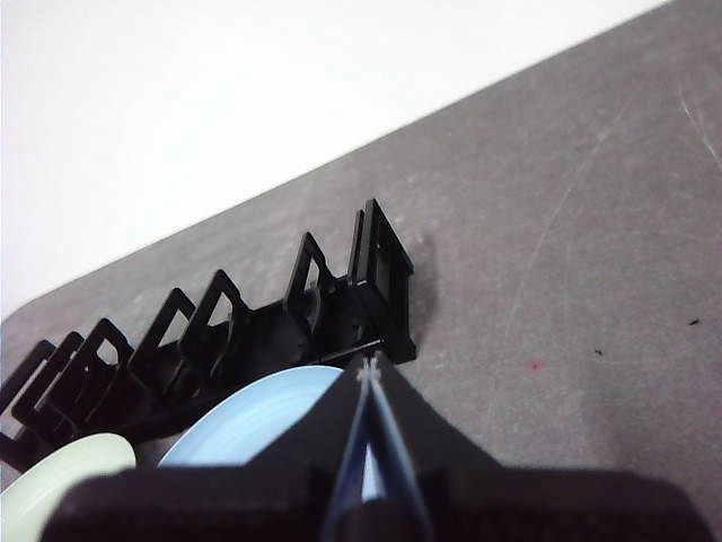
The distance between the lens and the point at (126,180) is 817 mm.
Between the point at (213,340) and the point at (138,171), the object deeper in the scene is the point at (138,171).
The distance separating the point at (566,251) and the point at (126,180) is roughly 704 mm.
